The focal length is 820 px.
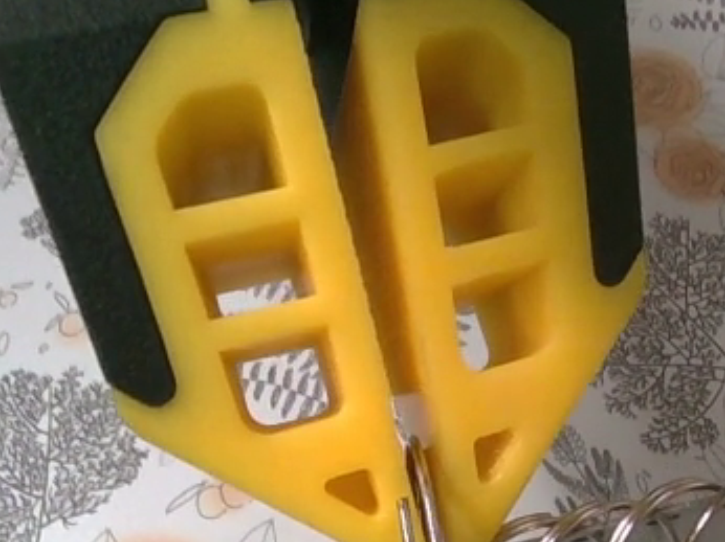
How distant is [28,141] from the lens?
74mm

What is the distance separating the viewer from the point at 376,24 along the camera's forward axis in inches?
3.03

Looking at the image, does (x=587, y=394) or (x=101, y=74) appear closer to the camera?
(x=101, y=74)

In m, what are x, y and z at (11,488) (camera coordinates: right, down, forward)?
(-0.102, 0.064, 0.242)

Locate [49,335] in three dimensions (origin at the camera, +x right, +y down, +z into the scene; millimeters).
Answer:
(-100, 21, 270)

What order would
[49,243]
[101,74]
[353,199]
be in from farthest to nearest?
[49,243]
[353,199]
[101,74]

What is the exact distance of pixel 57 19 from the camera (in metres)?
0.07

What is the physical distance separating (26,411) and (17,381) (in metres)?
0.01

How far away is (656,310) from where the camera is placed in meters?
0.26

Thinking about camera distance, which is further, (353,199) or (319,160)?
(353,199)

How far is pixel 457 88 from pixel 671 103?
246 millimetres

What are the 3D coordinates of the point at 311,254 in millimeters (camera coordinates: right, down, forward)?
(-5, -2, 79)

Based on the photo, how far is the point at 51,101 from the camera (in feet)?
0.24

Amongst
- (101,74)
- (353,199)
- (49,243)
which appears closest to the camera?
(101,74)

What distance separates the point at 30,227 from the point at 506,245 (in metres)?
0.25

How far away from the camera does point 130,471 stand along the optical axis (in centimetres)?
24.2

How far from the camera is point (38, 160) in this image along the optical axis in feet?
0.24

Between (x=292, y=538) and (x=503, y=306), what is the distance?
5.99 inches

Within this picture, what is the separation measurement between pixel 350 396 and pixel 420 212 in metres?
0.02

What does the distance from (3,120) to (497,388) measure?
0.955 feet

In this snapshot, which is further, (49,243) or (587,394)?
(49,243)

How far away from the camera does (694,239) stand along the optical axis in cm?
26.9

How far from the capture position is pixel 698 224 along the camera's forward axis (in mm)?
273
